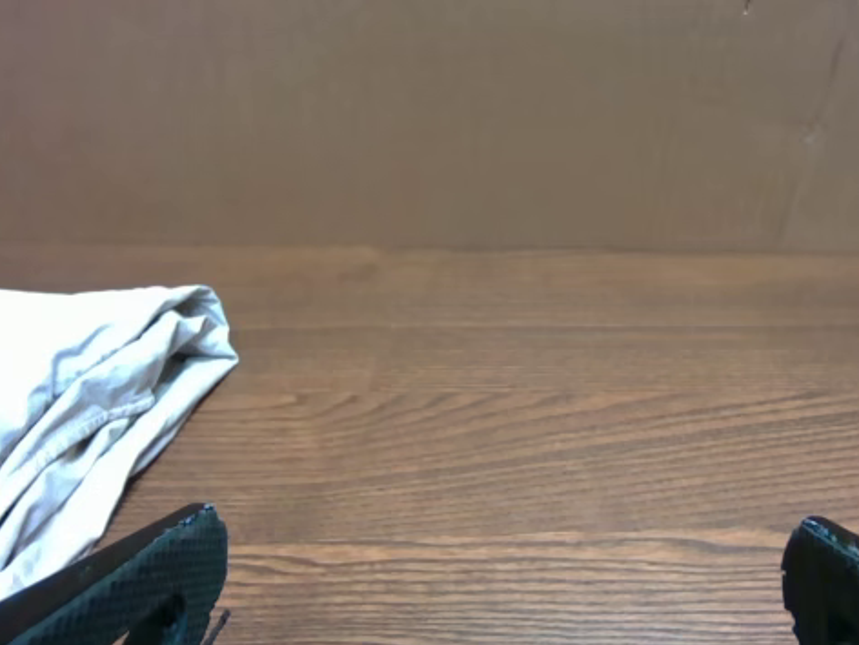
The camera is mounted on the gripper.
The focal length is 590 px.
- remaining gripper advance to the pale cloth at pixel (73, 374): 19.6 centimeters
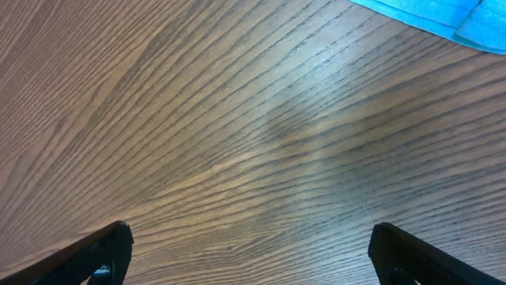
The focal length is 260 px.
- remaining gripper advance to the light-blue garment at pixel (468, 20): 7.4 centimeters
